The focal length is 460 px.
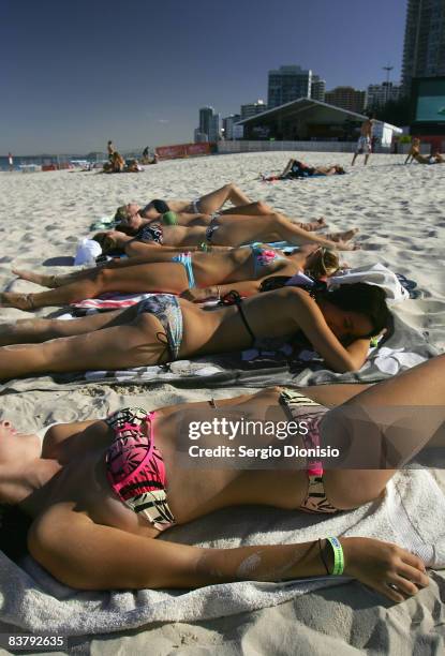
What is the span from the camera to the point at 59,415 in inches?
90.8

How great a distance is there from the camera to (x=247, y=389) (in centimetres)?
250

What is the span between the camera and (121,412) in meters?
1.70

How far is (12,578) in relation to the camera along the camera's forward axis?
148 centimetres

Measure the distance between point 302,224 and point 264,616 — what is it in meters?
4.63

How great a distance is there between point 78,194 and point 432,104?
24.2 metres

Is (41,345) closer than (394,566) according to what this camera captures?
No

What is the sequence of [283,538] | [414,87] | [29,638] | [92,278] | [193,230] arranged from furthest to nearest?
1. [414,87]
2. [193,230]
3. [92,278]
4. [283,538]
5. [29,638]

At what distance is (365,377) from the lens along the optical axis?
248cm

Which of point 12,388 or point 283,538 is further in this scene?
point 12,388

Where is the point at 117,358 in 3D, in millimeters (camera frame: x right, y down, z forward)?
(-609, 177, 2648)

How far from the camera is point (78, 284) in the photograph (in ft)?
12.2

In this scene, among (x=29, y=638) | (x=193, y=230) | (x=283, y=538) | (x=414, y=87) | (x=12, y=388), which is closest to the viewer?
(x=29, y=638)

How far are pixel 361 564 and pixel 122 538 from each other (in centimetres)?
72

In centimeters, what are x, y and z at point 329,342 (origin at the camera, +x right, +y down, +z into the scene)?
(58, 8, 246)

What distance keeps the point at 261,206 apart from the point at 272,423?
3955 mm

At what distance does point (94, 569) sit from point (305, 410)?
0.85 m

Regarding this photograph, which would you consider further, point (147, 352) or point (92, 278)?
point (92, 278)

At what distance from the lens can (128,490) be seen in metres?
1.48

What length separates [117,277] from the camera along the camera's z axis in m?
3.74

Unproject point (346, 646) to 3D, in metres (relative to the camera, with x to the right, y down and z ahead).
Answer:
(0.34, 0.87, 1.24)

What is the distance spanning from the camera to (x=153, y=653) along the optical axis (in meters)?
1.28

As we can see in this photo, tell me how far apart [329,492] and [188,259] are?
2.47 meters
